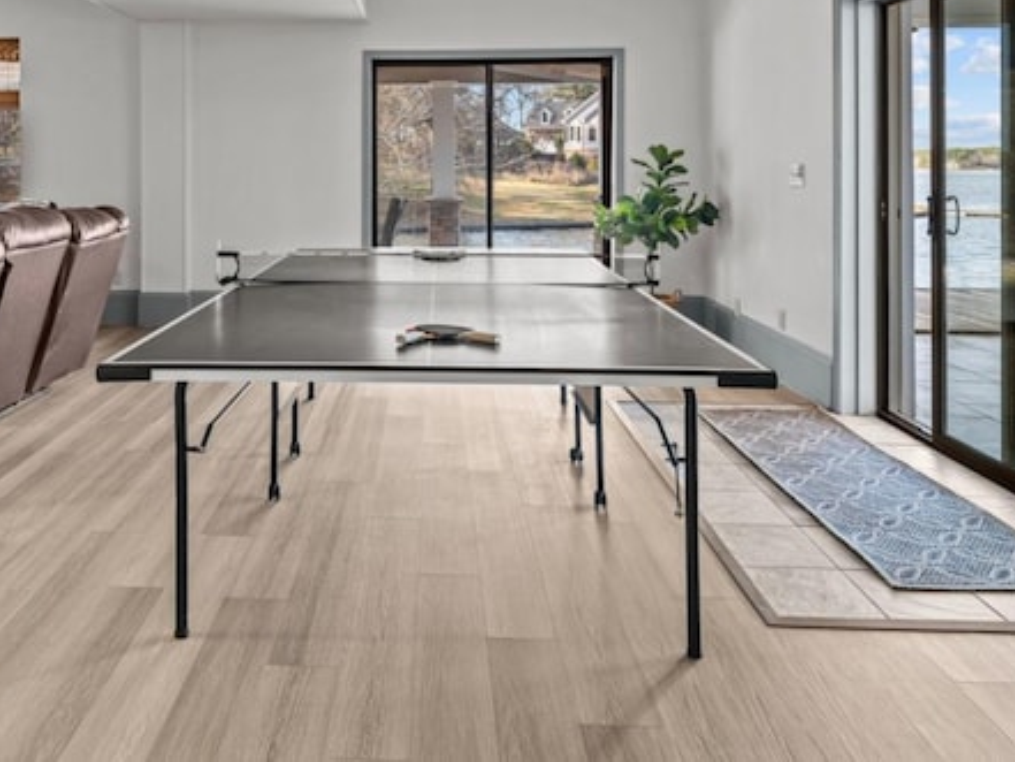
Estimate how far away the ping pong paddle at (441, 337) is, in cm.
220.1
